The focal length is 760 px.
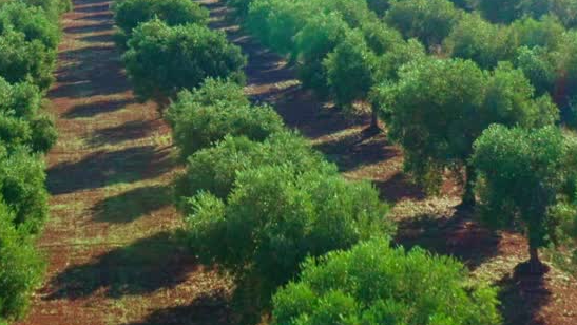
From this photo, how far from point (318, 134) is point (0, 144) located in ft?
95.3

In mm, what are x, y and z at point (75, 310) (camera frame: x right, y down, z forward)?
(-9324, 6425, 33054)

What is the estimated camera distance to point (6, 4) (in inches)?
2657

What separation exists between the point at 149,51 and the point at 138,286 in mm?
23812

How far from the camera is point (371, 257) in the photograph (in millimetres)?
23234

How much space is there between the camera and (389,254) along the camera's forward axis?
77.9 ft

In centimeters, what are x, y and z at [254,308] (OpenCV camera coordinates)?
(-127, 519, 2774)

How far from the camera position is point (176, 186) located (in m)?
38.2

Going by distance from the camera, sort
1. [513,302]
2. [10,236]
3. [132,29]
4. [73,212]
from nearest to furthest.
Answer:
[10,236]
[513,302]
[73,212]
[132,29]

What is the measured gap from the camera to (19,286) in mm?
26678

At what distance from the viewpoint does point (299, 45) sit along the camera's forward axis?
2498 inches

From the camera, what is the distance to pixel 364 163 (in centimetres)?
5214

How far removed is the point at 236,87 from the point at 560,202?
1992cm

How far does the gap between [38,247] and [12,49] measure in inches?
827

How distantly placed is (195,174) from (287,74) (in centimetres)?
4375

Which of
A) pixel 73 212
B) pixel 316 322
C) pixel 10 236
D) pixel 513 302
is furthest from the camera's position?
pixel 73 212

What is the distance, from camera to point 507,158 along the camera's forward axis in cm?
3537

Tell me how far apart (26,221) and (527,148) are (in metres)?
22.2

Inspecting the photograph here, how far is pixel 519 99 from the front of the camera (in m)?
42.5

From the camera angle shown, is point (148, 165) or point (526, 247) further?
point (148, 165)

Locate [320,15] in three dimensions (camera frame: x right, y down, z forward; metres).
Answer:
(2.64, -12.60, 64.25)

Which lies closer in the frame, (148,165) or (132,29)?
(148,165)

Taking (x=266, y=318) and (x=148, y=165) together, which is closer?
(x=266, y=318)
